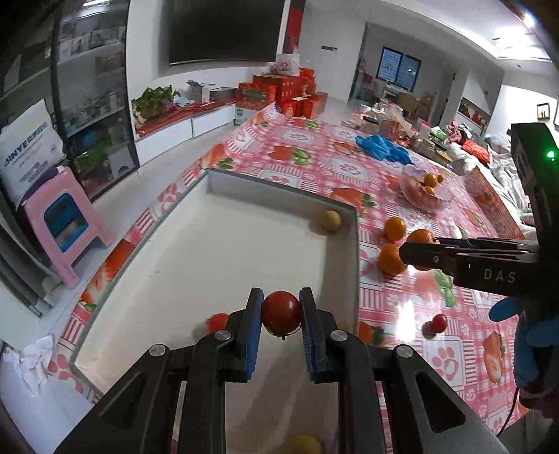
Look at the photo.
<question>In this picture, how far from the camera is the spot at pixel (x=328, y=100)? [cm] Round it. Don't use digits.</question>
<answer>Three hundred seventy-four centimetres.</answer>
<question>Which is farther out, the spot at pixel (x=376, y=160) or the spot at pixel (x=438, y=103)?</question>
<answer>The spot at pixel (x=438, y=103).</answer>
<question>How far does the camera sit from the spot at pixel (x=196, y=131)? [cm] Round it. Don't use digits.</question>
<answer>One hundred fifty-four centimetres.</answer>
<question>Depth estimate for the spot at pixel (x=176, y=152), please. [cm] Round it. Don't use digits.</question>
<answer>One hundred forty-four centimetres.</answer>
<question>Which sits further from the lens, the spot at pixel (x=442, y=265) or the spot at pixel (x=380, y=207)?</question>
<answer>The spot at pixel (x=380, y=207).</answer>
